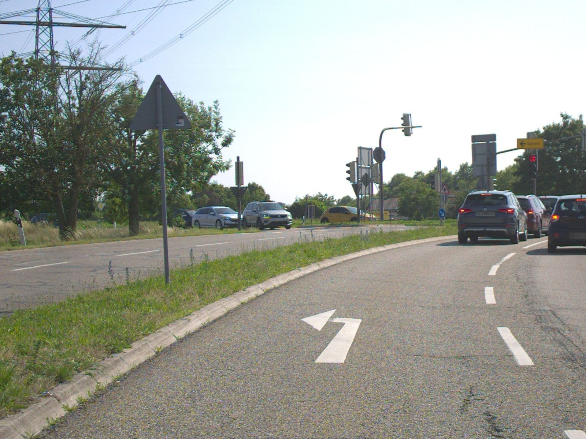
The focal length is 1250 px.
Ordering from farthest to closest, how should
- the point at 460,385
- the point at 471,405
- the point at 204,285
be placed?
the point at 204,285 → the point at 460,385 → the point at 471,405

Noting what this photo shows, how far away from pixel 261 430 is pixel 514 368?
11.5 feet

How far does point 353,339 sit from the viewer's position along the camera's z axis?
12.6 meters

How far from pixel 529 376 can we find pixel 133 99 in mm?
40064

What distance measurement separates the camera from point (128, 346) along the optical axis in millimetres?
10685

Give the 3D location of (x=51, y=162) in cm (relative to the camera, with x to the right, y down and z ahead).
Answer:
(-821, -193, 4278)

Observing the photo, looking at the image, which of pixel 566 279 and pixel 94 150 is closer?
pixel 566 279

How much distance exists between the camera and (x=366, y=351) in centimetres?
1159

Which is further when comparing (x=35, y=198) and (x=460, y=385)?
(x=35, y=198)

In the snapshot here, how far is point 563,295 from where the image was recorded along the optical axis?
59.4 feet

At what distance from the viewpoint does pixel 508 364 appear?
35.7 feet

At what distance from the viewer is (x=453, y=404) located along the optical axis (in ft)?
29.5

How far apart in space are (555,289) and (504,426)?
1104 centimetres

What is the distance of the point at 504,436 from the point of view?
7792mm

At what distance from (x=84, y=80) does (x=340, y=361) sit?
102ft

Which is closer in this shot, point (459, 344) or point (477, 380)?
point (477, 380)

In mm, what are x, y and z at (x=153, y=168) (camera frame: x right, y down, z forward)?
(-5209, -1898, 47041)

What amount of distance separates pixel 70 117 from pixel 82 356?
3400 cm

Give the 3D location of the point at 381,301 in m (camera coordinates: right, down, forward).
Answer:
(1.19, 1.10, 16.85)

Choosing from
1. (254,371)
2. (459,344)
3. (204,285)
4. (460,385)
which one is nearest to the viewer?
(460,385)

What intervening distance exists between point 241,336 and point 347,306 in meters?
3.70

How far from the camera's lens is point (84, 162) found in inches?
1659

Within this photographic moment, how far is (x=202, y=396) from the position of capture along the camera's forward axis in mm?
9277
